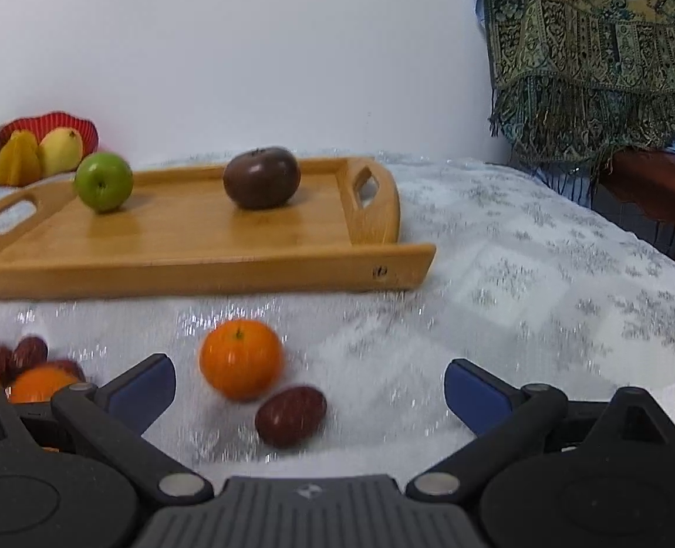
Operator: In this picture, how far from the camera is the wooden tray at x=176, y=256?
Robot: From the viewpoint of this photo, the wooden tray at x=176, y=256 is 0.240 metres away.
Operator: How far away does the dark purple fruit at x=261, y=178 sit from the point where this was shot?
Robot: The dark purple fruit at x=261, y=178 lies at roughly 0.350 metres from the camera.
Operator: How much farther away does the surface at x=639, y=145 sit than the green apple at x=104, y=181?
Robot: The difference in camera distance, the surface at x=639, y=145 minus the green apple at x=104, y=181, is 0.265 metres.
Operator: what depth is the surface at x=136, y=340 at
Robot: The camera sees the surface at x=136, y=340 at a depth of 0.217 metres.
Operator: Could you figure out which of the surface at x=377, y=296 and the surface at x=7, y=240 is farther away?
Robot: In terms of distance to the camera, between the surface at x=377, y=296 and the surface at x=7, y=240 the larger belongs to the surface at x=7, y=240.
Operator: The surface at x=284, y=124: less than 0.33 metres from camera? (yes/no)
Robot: No.
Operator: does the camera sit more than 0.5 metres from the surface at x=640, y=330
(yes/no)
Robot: No.
